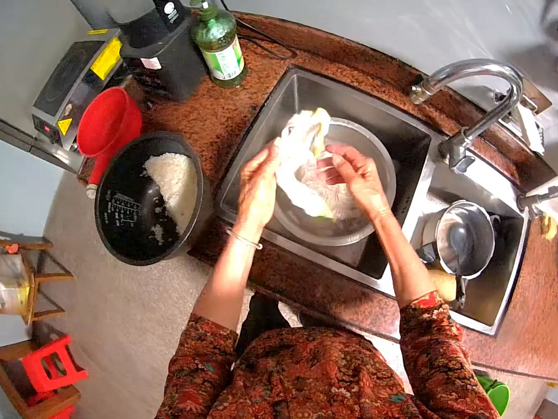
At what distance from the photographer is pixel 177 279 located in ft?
4.405

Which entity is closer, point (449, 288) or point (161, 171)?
point (161, 171)

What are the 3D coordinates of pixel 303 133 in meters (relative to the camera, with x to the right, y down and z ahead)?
(0.035, -0.115, 0.374)

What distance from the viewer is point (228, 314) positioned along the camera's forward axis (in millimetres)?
344

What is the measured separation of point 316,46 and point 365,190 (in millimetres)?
434

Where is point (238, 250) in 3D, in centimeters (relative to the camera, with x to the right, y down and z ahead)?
(-5.7, 5.6, 34.9)

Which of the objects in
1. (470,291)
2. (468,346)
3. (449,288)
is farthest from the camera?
(470,291)

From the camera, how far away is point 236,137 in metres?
0.568

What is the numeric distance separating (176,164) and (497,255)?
3.062 feet

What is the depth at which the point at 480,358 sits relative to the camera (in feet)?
1.382

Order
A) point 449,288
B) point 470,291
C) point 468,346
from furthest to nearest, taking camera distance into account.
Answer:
point 470,291 → point 449,288 → point 468,346

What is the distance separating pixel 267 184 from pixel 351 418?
0.299 meters

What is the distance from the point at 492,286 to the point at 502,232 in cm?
19.6

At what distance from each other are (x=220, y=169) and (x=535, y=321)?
3.232 feet

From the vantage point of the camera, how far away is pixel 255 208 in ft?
1.146

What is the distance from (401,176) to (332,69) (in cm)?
33.1

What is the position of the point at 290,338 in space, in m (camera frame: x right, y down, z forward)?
(0.017, 0.230, 0.420)

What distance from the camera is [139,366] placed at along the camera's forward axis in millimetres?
1228

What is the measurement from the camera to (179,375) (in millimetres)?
259

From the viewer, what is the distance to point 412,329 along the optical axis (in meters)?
0.314

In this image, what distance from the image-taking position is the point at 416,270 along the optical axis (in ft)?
1.098

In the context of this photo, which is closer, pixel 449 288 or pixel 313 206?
pixel 313 206
